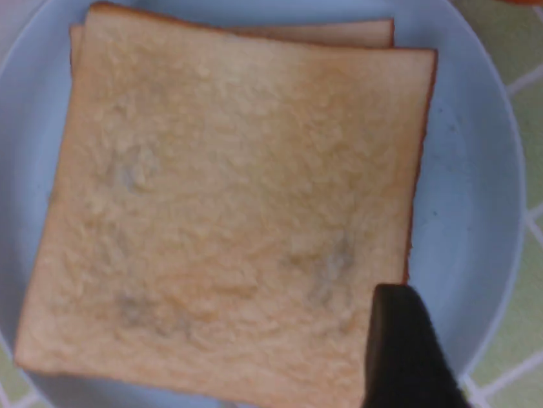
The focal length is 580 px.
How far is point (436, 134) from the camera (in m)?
0.208
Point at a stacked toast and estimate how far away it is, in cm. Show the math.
Pixel: (233, 201)
Edge pixels: (56, 172), (410, 227)
Apparent size = √((410 − 56)² + (227 − 172)²) = 358 px
Actual size ≈ 11.5 cm
Depth = focal length × actual size / apparent size = 580 × 11.5 / 358 = 18.6 cm
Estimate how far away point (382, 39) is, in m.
0.204
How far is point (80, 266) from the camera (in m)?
0.185
